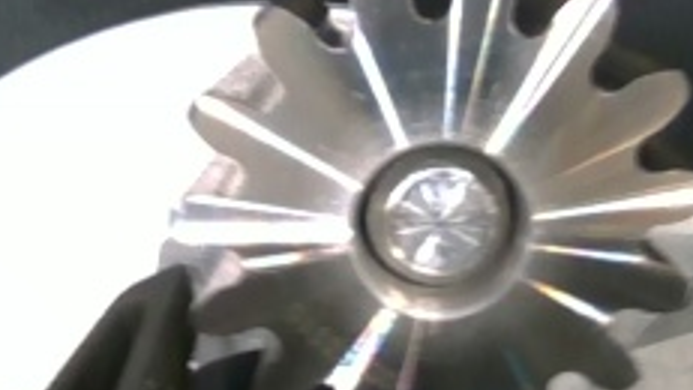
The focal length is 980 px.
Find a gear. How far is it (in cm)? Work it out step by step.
Location: (433, 205)
Edges: (226, 166), (646, 234)
Size in the image = √((646 − 226)² + (234 − 166)²) = 425 px
True size ≈ 4.7 cm
Distance = focal length × true size / size in the image = 980 × 4.7 / 425 = 10.8 cm
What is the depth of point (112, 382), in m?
0.102
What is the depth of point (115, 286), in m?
0.125
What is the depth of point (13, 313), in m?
0.126
